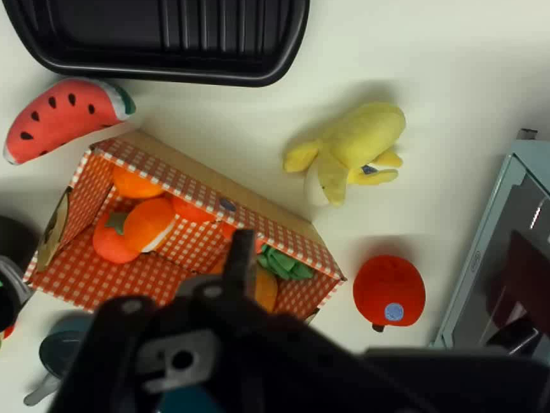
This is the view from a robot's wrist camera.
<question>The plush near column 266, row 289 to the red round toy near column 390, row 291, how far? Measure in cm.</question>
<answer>The 3D distance between the plush near column 266, row 289 and the red round toy near column 390, row 291 comes to 13.4 cm.</answer>
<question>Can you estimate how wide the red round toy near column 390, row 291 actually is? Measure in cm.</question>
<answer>The true width of the red round toy near column 390, row 291 is 8.0 cm.</answer>
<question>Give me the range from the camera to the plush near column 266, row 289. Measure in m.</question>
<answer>The distance between the lens and the plush near column 266, row 289 is 0.504 m.</answer>
